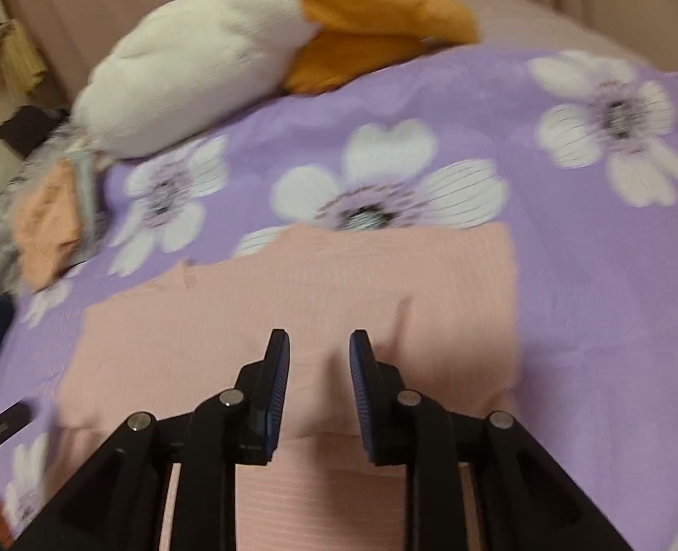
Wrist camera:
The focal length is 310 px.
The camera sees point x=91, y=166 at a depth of 0.383 metres.
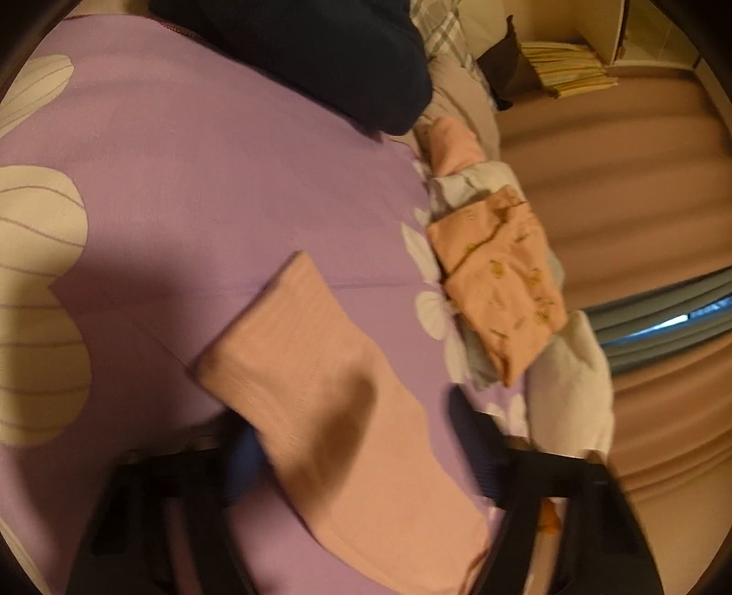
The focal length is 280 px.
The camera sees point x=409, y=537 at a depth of 0.156 metres.
